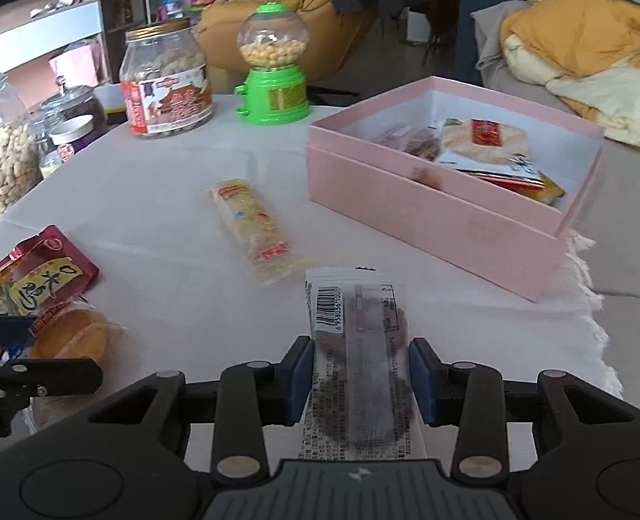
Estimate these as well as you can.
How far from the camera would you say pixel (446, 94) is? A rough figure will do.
40 centimeters.

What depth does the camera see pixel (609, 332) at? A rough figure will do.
31 centimeters, roughly.

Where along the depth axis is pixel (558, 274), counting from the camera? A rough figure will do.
It's roughly 26 centimeters from the lens.

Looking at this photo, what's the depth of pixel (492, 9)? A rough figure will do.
Looks like 119 centimeters.

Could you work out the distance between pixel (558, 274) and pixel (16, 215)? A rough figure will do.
It comes to 52 centimeters.

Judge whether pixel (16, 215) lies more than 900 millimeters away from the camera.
No.

